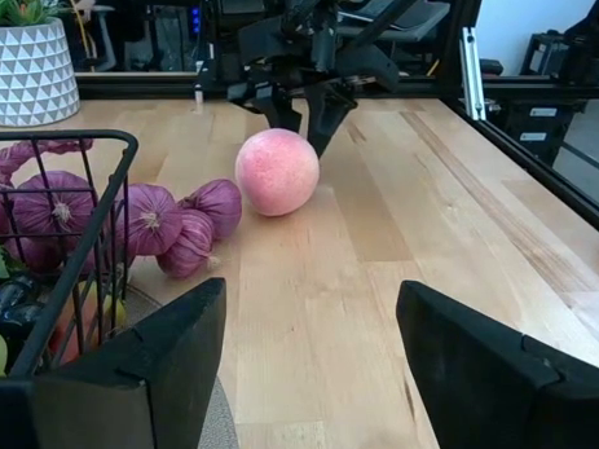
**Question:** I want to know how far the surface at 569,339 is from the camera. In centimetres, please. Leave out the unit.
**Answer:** 28.1

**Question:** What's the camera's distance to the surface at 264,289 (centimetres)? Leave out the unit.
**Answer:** 30.9

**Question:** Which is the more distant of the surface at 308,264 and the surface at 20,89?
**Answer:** surface at 20,89

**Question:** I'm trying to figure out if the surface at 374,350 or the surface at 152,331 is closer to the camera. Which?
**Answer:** surface at 152,331

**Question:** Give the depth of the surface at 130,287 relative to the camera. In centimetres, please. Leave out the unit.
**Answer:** 30.3

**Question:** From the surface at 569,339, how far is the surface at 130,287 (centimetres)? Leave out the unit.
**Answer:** 30.4

